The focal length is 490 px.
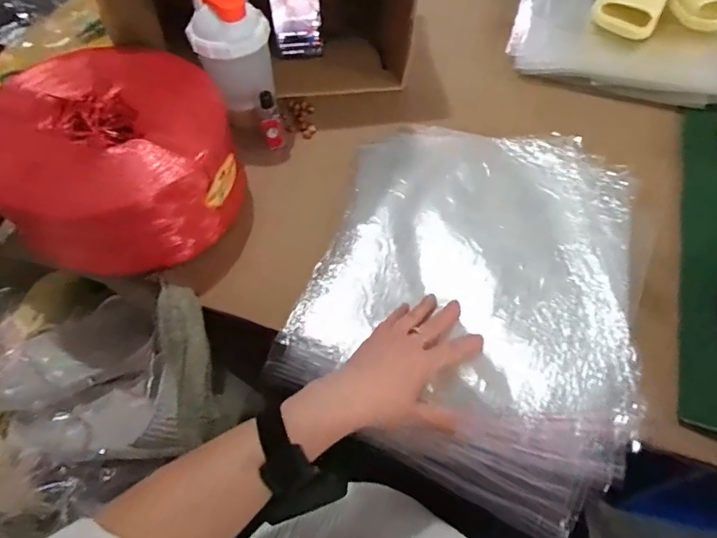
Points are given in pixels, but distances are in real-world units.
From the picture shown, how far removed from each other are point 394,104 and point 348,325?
0.392 metres

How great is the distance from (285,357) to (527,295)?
10.84 inches

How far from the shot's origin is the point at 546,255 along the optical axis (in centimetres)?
57.1

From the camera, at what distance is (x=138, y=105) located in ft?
1.932

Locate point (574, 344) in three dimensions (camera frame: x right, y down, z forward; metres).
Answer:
(0.229, 0.078, 0.515)

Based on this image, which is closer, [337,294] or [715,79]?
[337,294]

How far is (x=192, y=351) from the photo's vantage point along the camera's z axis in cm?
53.1

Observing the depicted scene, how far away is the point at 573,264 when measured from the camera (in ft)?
1.839

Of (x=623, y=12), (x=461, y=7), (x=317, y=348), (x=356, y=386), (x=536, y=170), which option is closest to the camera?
(x=356, y=386)

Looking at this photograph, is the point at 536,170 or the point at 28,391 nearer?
the point at 28,391

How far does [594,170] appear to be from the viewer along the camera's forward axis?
626 millimetres

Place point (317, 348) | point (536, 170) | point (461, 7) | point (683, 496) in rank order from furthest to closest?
point (683, 496) → point (461, 7) → point (536, 170) → point (317, 348)

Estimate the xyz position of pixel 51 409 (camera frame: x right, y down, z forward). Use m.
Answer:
(-0.343, 0.154, 0.598)

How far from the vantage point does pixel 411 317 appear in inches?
20.67

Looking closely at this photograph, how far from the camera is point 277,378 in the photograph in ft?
1.745

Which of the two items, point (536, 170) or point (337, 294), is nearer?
point (337, 294)

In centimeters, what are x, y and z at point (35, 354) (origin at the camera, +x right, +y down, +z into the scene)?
(-36.3, 9.3, 59.5)

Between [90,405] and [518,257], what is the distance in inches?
20.52

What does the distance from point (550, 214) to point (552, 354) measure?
0.182 m

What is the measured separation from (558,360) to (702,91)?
0.558 m

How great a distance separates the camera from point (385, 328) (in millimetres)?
514

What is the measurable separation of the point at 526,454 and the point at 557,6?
78.9 cm

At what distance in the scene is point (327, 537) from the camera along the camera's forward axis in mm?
547
